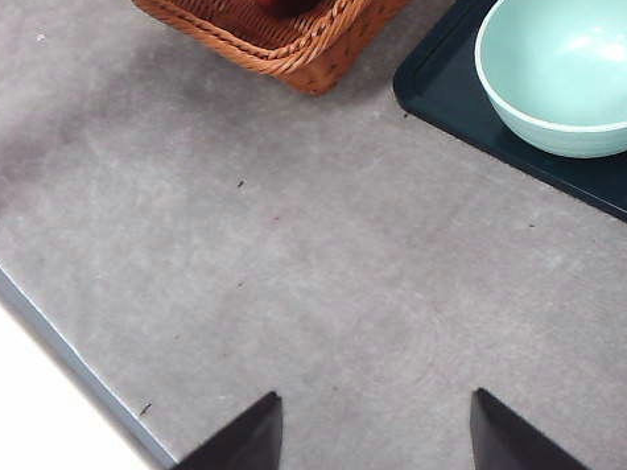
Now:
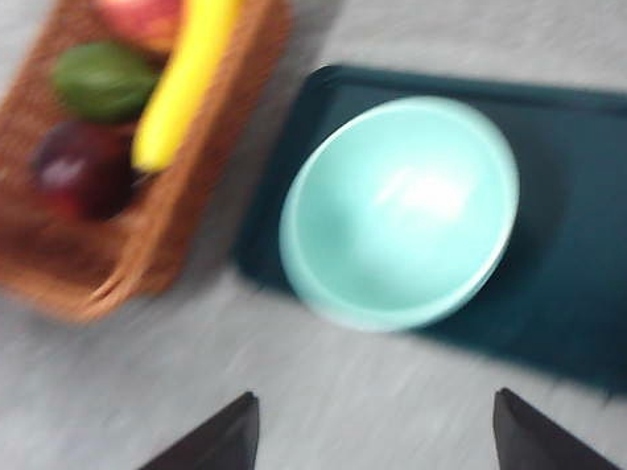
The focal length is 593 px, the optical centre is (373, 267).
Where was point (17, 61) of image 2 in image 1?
out of view
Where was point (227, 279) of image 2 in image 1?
[380, 99]
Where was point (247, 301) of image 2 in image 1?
[399, 118]
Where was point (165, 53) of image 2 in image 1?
out of view
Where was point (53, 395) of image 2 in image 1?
[192, 153]
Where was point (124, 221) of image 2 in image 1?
[301, 25]
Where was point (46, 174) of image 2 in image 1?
out of view
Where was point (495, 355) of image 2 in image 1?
out of view
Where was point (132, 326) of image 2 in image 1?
[283, 115]
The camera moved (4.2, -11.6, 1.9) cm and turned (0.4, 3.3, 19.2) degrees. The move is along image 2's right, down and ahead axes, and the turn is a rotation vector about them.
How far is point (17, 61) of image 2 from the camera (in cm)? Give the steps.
In image 1: out of view, so can't triangulate
Depth by eye ≈ 55.1 cm
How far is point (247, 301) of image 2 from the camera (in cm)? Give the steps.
In image 1: (399, 118)
Lens distortion: small
Without the rotation = (399, 118) rotated by (-0.4, -3.3, -19.2) degrees = (316, 128)
Disparity in y = 128 - 301 = -173 px
Pixels from centre = 128 - 267 = -139 px
Depth = (focal length * move down - pixels from centre * move ahead) / disparity = (593 * (-11.6) - (-139) * 1.9) / (-173) = (-6878.8 - (-264.1)) / (-173) = -6614.7 / (-173) = 38.2 cm
